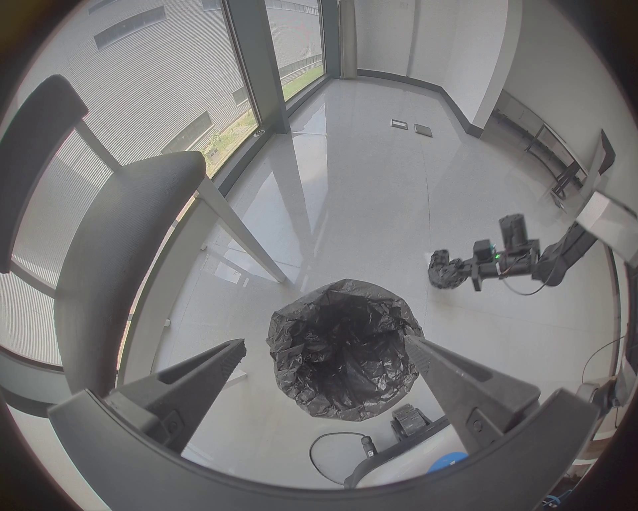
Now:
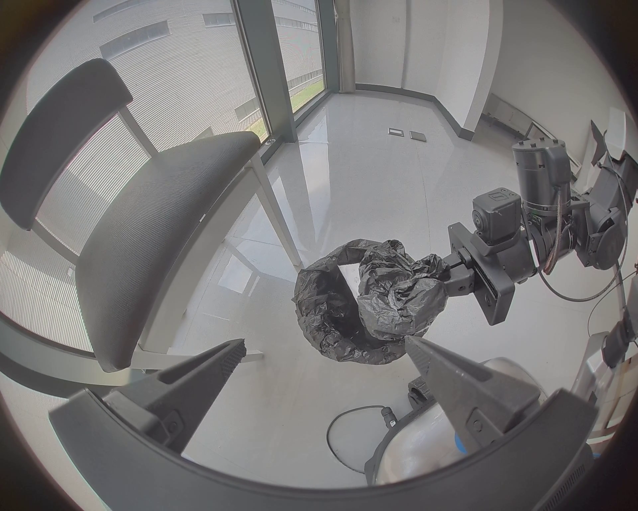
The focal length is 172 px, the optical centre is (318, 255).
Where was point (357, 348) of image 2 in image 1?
[334, 403]
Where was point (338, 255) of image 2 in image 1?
[317, 302]
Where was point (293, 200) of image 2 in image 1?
[281, 202]
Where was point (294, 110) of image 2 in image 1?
[287, 98]
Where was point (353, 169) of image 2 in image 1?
[350, 167]
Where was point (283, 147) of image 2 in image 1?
[274, 139]
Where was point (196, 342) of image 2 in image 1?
[182, 357]
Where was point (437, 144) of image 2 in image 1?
[444, 140]
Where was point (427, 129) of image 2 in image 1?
[433, 122]
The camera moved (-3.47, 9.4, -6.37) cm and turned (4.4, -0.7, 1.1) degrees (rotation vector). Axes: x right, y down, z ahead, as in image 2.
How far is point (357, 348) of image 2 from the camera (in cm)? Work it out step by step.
Match in image 1: (334, 403)
Lens distortion: too large to triangulate
Depth ≈ 25.7 cm
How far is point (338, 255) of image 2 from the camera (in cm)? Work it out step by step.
Match in image 1: (317, 302)
Lens distortion: small
Corrected for the turn = (317, 302) rotated by (-4.4, 0.7, -1.1) degrees = (320, 317)
Parallax in y = 317 - 255 = 62 px
Pixels from centre = 317 - 255 = 62 px
Depth = (focal length * move down - pixels from centre * move ahead) / parallax = (172 * 9.4 - 62 * (-6.37)) / 62 = (1616.8 - (-394.94)) / 62 = 2011.74 / 62 = 32.4 cm
